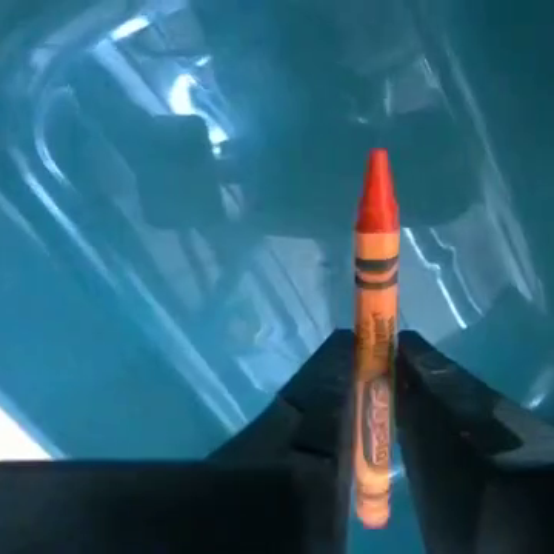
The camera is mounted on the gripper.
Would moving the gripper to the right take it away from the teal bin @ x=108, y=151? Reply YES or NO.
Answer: YES
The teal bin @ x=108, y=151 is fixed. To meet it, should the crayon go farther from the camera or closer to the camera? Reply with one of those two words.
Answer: farther
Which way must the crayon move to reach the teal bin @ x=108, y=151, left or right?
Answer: left
